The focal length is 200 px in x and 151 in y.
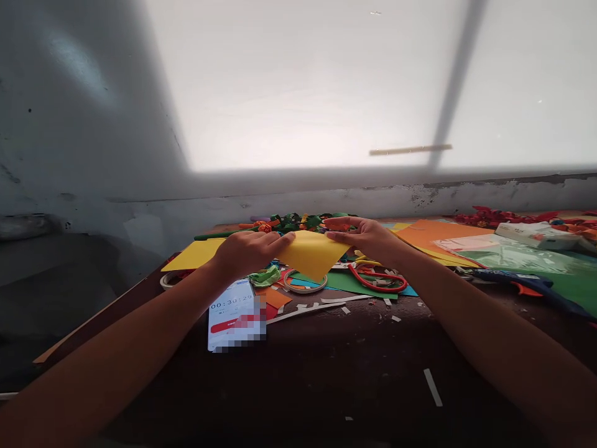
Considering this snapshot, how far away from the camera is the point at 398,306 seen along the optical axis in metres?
0.294

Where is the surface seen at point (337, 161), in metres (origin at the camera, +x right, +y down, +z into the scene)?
(0.143, -0.307, 0.713)

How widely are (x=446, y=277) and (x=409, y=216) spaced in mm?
676

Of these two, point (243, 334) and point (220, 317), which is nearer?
point (243, 334)

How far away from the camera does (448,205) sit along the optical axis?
0.795 metres

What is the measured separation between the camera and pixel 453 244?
0.464 metres

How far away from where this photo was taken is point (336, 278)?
377 mm

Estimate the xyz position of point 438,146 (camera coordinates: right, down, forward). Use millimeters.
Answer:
(503, -367, 680)

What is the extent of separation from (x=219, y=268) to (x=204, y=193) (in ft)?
1.905

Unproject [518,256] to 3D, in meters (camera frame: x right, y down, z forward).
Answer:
(0.433, 0.085, 0.368)

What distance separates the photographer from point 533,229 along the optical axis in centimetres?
45.8

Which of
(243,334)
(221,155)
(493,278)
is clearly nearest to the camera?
(243,334)

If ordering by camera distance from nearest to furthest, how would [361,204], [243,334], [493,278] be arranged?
1. [243,334]
2. [493,278]
3. [361,204]

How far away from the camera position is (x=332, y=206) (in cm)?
80.8

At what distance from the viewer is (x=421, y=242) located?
490mm

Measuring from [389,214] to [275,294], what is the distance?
27.09 inches

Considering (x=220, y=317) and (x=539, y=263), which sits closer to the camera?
(x=220, y=317)

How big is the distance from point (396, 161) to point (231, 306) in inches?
30.66

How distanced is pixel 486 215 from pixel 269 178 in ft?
2.493

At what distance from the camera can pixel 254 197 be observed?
77.0 centimetres

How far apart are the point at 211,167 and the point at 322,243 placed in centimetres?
61.6

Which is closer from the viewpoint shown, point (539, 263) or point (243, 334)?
point (243, 334)

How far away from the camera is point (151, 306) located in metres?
0.247
